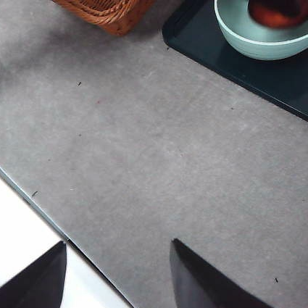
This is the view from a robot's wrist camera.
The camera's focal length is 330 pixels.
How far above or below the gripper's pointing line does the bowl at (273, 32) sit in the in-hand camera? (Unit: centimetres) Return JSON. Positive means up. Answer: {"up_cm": 9}
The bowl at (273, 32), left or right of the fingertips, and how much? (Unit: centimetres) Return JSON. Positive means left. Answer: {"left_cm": -18}
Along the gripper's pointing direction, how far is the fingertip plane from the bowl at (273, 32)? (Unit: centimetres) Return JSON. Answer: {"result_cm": 30}
